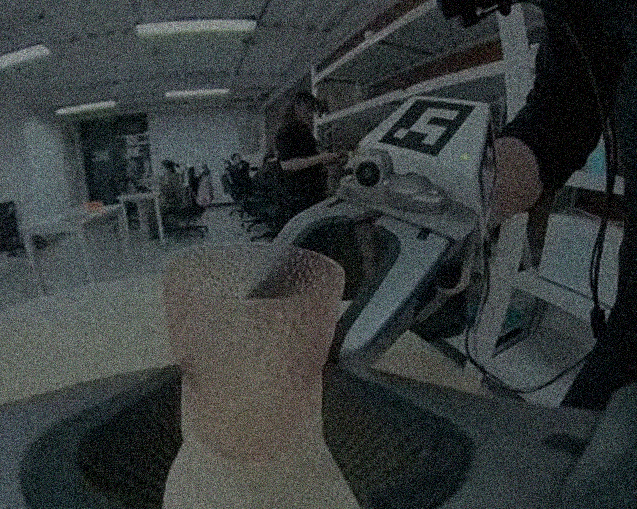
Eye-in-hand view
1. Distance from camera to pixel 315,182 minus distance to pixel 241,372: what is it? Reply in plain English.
Around 183.5 cm, I think.
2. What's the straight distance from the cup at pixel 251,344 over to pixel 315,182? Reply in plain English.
Close to 191.9 cm.
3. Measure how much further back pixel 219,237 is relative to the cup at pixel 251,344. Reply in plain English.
374.9 cm.
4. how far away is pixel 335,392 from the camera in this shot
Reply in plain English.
9.6 cm or so.
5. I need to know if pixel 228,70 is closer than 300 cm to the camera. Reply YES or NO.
NO.
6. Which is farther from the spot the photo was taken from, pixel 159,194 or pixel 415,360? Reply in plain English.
Pixel 159,194 is the farther one.
